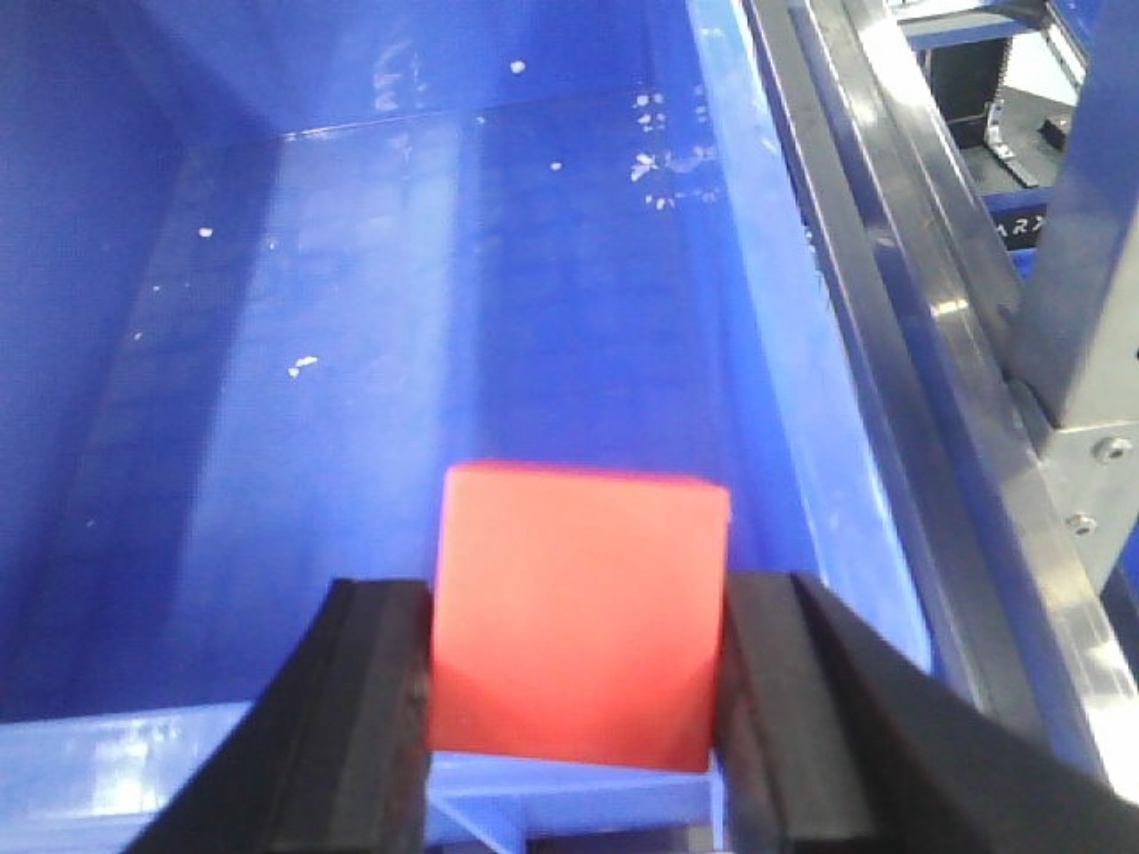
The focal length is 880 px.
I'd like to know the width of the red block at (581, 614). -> 3.5 cm
